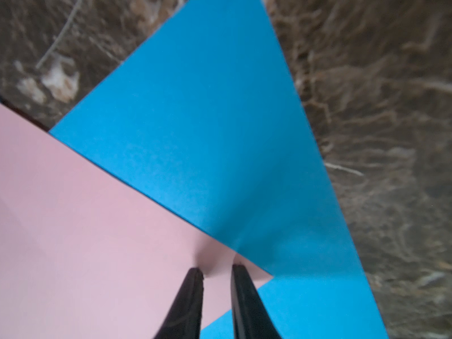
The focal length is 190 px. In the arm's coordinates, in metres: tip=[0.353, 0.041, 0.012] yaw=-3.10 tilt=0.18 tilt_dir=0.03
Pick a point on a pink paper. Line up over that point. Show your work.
Pink paper: pixel (71, 258)
Going straight down, the gripper lands at: (217, 276)
Error right in the image: about -0.080 m
Error up in the image: about -0.001 m
Image right, in the arm's axes = (cos(yaw), sin(yaw)) = (cos(-3.10), sin(-3.10)) = (-0.999, -0.042)
Image up, in the arm's axes = (-sin(yaw), cos(yaw)) = (0.042, -0.999)
Move = error right * image right + error up * image up = -0.080 * (-0.999, -0.042) + (-0.001) * (0.042, -0.999) = (0.080, 0.004) m
Target = tip + move = (0.353, 0.041) + (0.080, 0.004) = (0.433, 0.045) m
Distance to move = sqrt(0.080^2 + 0.004^2) = 0.080 m
Lined up to begin with (within 0.02 m)? 0.080 >= 0.02, so no
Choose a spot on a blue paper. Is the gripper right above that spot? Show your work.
Blue paper: pixel (192, 123)
Going straight down, the gripper lands at: (217, 276)
Error right in the image: about -0.010 m
Error up in the image: about 0.071 m
Image right, in the arm's axes = (cos(yaw), sin(yaw)) = (cos(-3.10), sin(-3.10)) = (-0.999, -0.042)
Image up, in the arm's axes = (-sin(yaw), cos(yaw)) = (0.042, -0.999)
Move = error right * image right + error up * image up = -0.010 * (-0.999, -0.042) + 0.071 * (0.042, -0.999) = (0.013, -0.071) m
Target = tip + move = (0.353, 0.041) + (0.013, -0.071) = (0.366, -0.030) m
Distance to move = sqrt(0.013^2 + (-0.071)^2) = 0.072 m
Lined up (within 0.02 m)? 0.072 >= 0.02, so no
